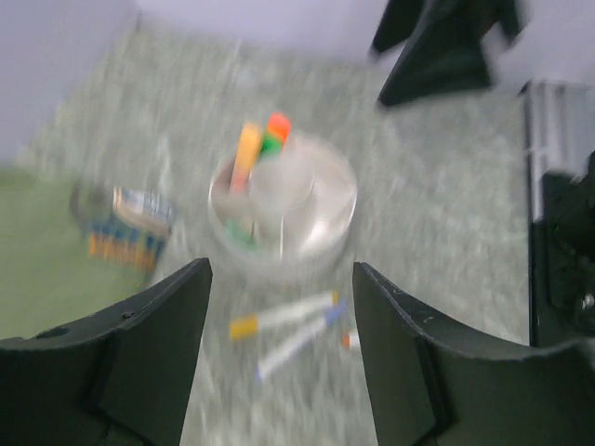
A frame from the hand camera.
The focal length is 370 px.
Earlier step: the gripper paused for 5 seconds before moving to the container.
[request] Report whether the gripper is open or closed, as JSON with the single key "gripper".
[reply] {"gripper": "open"}
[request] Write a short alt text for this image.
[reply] A blurry wrist-camera view of a white container and scattered pen-like objects on a grey surface.
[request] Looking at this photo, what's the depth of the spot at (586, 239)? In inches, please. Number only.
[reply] 16.0
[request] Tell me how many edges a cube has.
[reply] A cube has 12 edges.
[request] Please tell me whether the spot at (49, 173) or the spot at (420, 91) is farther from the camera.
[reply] spot at (49, 173)
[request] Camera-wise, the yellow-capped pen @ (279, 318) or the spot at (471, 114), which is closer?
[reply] yellow-capped pen @ (279, 318)
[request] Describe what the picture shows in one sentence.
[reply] Two dark gripper fingers reach in from the bottom of the view over a grey surface, where a round white container holds some colourful items and several slim pen-like objects lie nearby.
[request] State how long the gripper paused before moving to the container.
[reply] 5 seconds
